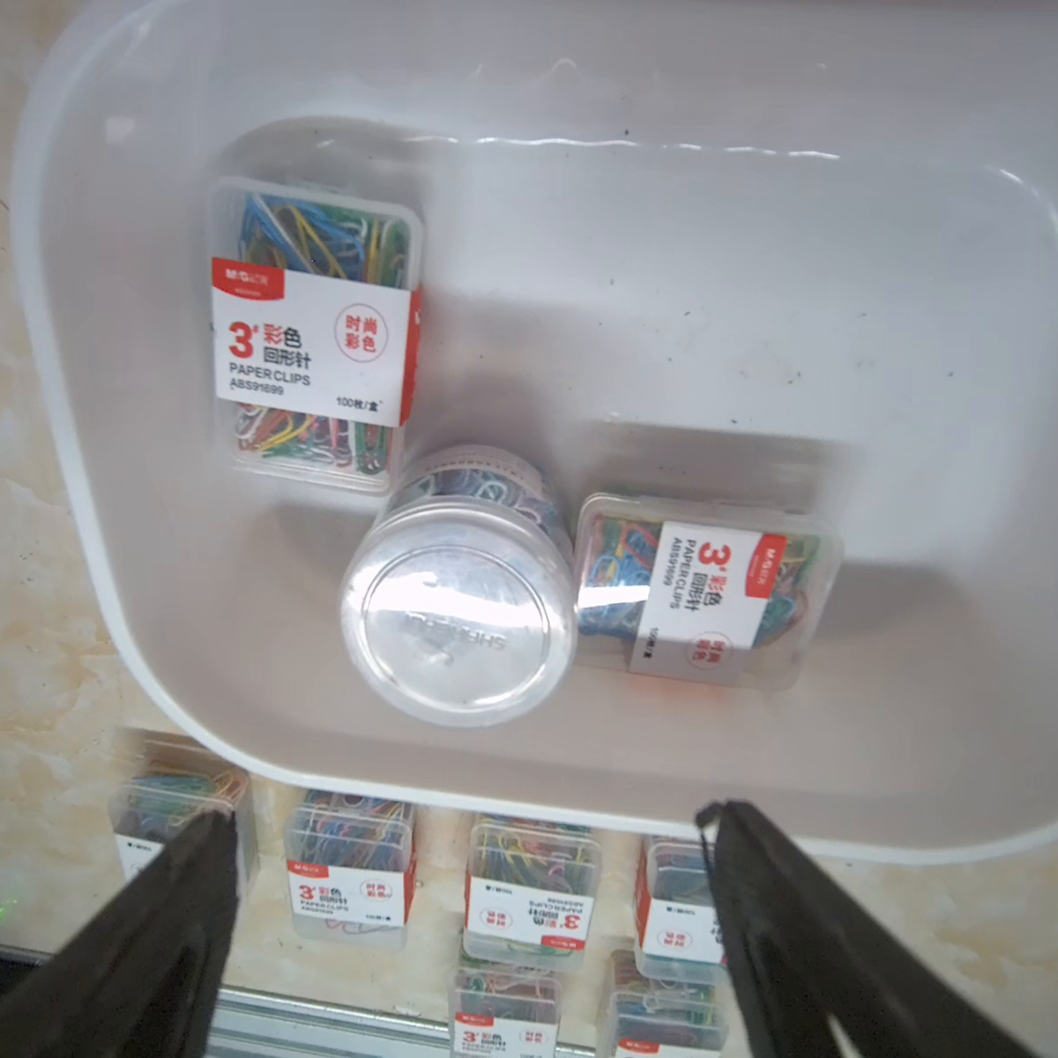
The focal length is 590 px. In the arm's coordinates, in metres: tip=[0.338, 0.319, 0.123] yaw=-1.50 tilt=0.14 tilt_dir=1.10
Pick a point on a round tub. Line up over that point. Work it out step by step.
Round tub: pixel (458, 623)
Where the gripper would land: (498, 638)
Gap right in the picture ≈ -0.011 m
Gap up in the picture ≈ 0.004 m
Picture right, in the arm's axes = (cos(yaw), sin(yaw)) = (cos(-1.50), sin(-1.50)) = (0.071, -0.997)
Picture up, in the arm's axes = (-sin(yaw), cos(yaw)) = (0.997, 0.071)
Move = gap right * picture right + gap up * picture up = -0.011 * (0.071, -0.997) + 0.004 * (0.997, 0.071) = (0.003, 0.011) m
Target = tip + move = (0.338, 0.319) + (0.003, 0.011) = (0.341, 0.330) m
Distance to move = sqrt(0.003^2 + 0.011^2) = 0.011 m
Lined up already (within 0.02 m)? 0.011 < 0.02, so yes
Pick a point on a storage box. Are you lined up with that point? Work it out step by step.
Storage box: pixel (532, 779)
Where the gripper would land: (498, 638)
Gap right in the picture ≈ 0.011 m
Gap up in the picture ≈ -0.035 m
Picture right, in the arm's axes = (cos(yaw), sin(yaw)) = (cos(-1.50), sin(-1.50)) = (0.071, -0.997)
Picture up, in the arm's axes = (-sin(yaw), cos(yaw)) = (0.997, 0.071)
Move = gap right * picture right + gap up * picture up = 0.011 * (0.071, -0.997) + (-0.035) * (0.997, 0.071) = (-0.034, -0.013) m
Target = tip + move = (0.338, 0.319) + (-0.034, -0.013) = (0.304, 0.306) m
Distance to move = sqrt((-0.034)^2 + (-0.013)^2) = 0.036 m
Lined up (within 0.02 m)? 0.036 >= 0.02, so no
